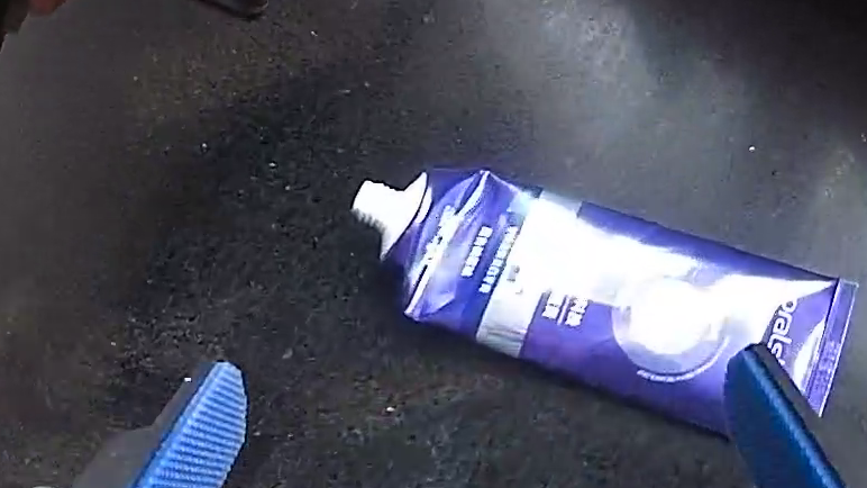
If the photo were rotated 180 degrees, which side would the tube at pixel x=596, y=296 end up on, right or left?
(1) left (2) right
1
To slide the tube at pixel x=596, y=296 to the horizontal centre of the photo, which way should it move, right or left?
(1) left (2) right
1
